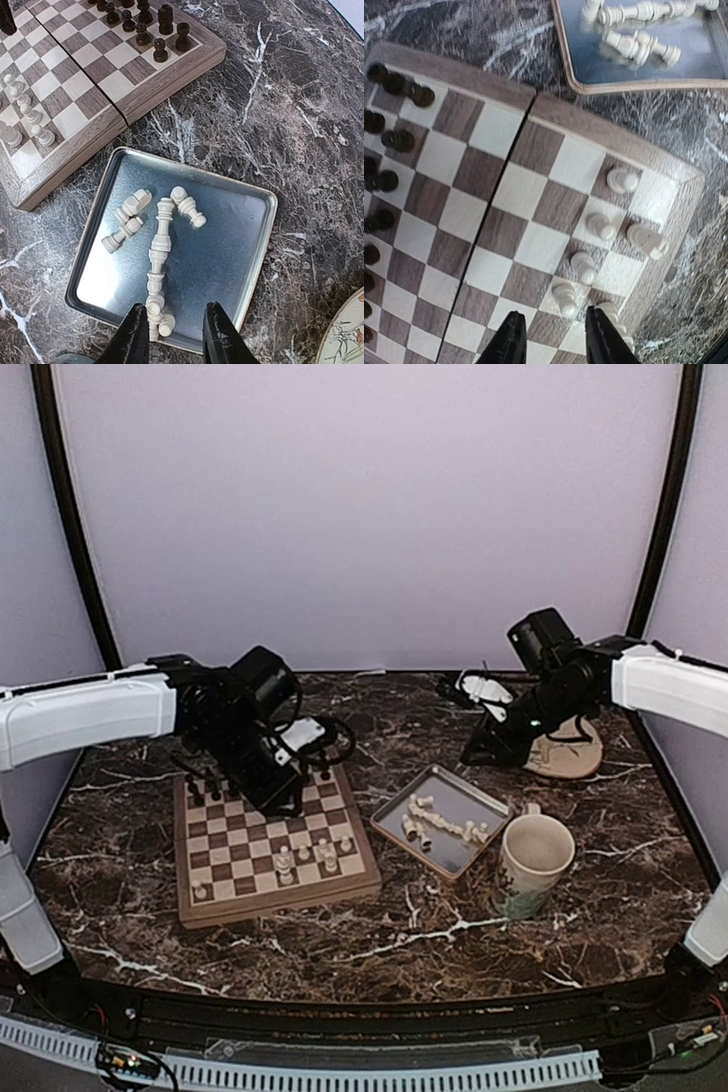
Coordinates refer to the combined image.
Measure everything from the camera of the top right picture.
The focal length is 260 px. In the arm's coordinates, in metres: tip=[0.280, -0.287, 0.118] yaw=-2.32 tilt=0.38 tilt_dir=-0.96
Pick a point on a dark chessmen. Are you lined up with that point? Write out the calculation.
Dark chessmen: at (368, 221)
Going straight down, the gripper lands at: (545, 256)
Offset right in the picture ≈ -0.116 m
Offset up in the picture ≈ 0.029 m
Picture right, in the arm's axes = (cos(yaw), sin(yaw)) = (cos(-2.32), sin(-2.32)) = (-0.681, -0.732)
Picture up, in the arm's axes = (-sin(yaw), cos(yaw)) = (0.732, -0.681)
Move = offset right * picture right + offset up * picture up = -0.116 * (-0.681, -0.732) + 0.029 * (0.732, -0.681) = (0.100, 0.065) m
Goal = tip + move = (0.280, -0.287) + (0.100, 0.065) = (0.380, -0.222) m
Length of the move = sqrt(0.100^2 + 0.065^2) = 0.119 m
Lined up (within 0.02 m)? 0.119 >= 0.02, so no
